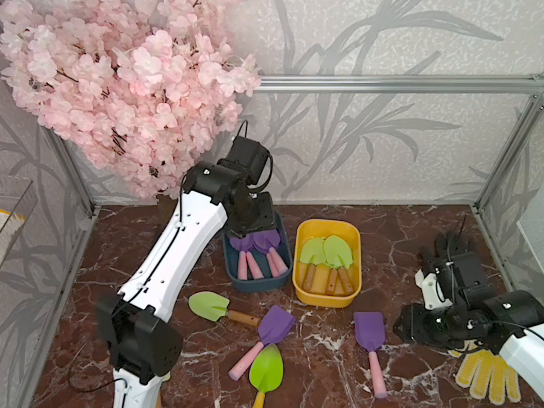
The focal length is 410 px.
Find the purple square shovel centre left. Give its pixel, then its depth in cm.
(245, 246), 111.4 cm
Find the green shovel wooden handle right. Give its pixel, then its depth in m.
(343, 249), 1.112 m
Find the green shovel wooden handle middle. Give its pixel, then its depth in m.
(329, 245), 1.118 m
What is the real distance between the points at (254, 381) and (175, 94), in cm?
60.2
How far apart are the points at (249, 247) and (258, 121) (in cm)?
33.1
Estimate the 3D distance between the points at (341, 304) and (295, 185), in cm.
40.1
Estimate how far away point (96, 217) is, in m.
1.220
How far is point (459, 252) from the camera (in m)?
1.103
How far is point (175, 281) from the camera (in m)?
0.547
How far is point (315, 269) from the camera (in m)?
1.070
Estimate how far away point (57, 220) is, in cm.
111.9
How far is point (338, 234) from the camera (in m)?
1.131
